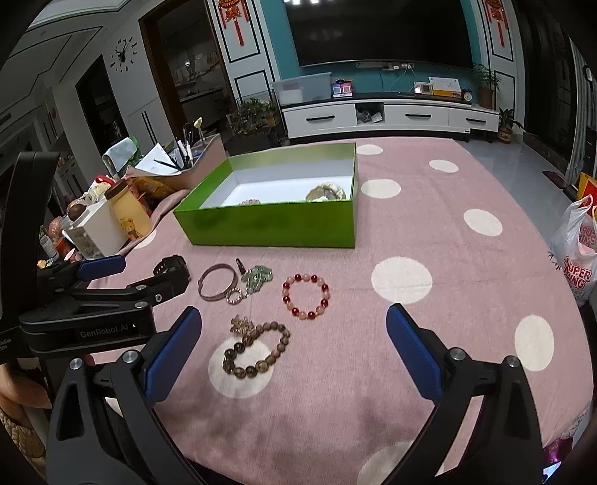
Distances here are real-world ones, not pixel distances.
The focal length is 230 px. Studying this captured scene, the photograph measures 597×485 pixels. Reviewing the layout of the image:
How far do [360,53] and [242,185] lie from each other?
1871mm

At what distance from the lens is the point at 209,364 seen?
0.21 m

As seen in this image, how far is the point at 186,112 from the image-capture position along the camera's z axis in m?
2.53

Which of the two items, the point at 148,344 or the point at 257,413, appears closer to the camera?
the point at 148,344

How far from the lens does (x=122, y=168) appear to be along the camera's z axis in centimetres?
54.8

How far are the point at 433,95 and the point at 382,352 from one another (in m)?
2.23

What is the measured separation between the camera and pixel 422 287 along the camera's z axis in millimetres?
224

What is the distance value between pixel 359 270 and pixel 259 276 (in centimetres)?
12.0

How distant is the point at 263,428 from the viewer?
0.492 feet

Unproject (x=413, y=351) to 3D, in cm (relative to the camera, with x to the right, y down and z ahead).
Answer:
(4.8, 4.5, 7.7)

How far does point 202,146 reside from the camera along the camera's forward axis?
1.904 ft

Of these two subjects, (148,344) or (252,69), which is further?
(252,69)

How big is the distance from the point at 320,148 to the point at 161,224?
1.272 ft

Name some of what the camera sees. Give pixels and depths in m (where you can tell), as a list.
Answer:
- red-and-pink bead bracelet (306, 297)
- plastic bag (576, 253)
- small gold ornament (242, 323): 0.234 m
- brown bead bracelet (257, 351)

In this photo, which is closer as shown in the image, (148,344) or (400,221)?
(148,344)

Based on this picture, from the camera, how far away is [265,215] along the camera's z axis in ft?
0.94

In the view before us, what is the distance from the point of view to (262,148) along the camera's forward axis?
177.5 centimetres

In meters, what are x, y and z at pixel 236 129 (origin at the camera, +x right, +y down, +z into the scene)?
(-0.545, -1.051, 1.905)
